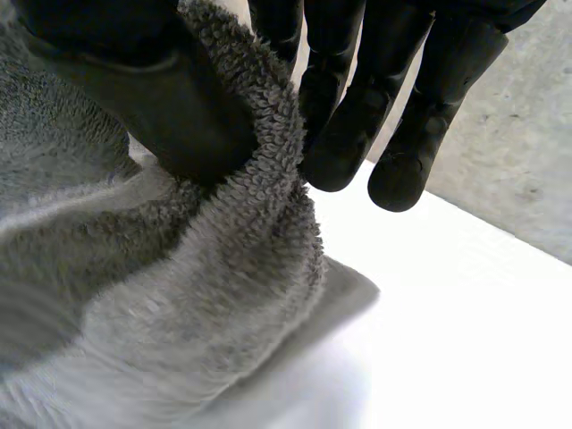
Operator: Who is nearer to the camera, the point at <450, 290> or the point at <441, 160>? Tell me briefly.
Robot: Should be the point at <450, 290>.
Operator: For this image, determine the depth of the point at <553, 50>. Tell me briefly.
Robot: 48.2 centimetres or so.
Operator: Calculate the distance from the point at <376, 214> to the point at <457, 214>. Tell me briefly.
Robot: About 15.9 centimetres apart.
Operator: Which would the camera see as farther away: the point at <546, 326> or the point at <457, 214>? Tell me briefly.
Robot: The point at <457, 214> is further away.
